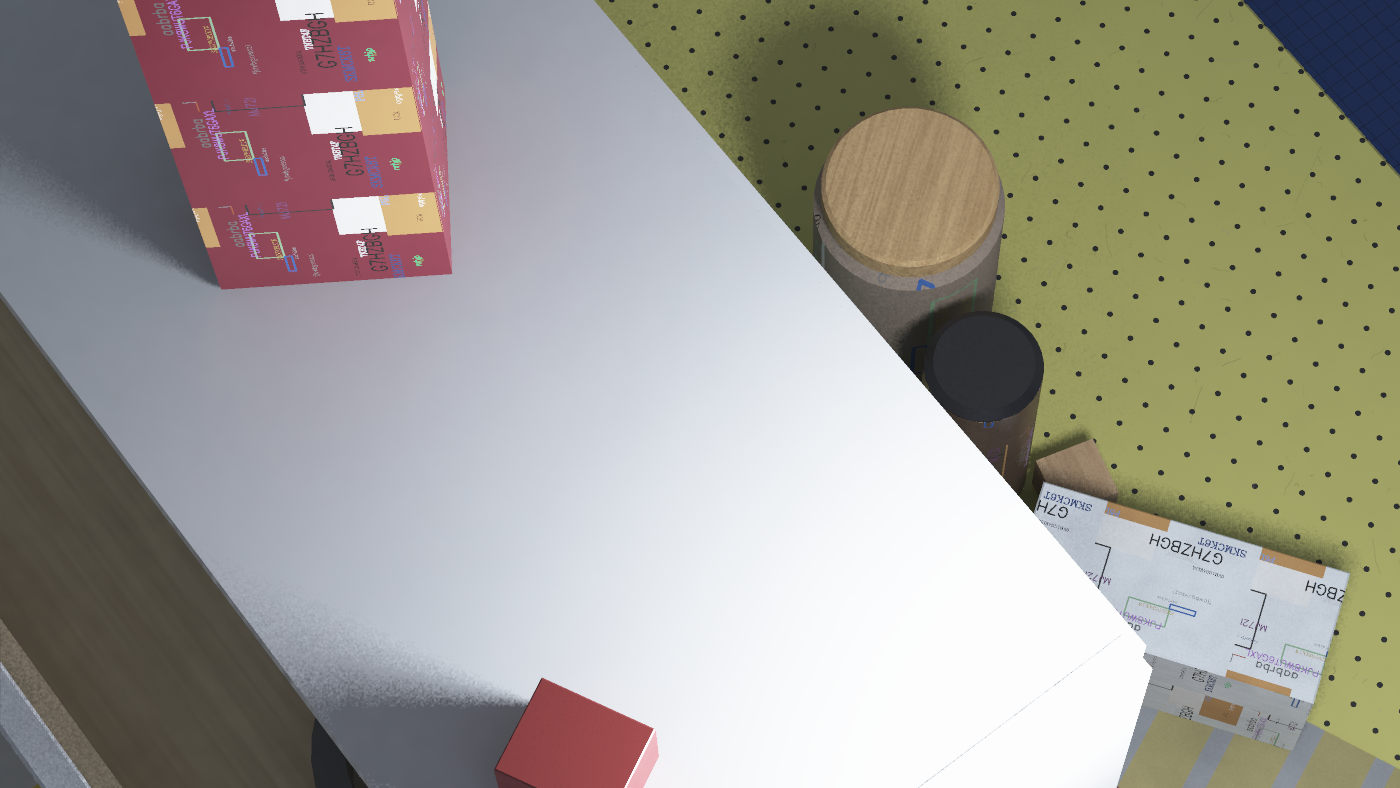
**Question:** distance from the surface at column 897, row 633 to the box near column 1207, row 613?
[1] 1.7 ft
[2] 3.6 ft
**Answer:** [1]

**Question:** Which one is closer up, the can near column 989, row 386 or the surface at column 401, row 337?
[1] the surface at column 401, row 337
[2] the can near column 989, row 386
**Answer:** [1]

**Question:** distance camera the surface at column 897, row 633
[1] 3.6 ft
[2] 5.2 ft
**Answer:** [1]

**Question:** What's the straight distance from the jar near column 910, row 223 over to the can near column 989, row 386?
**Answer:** 0.3 ft

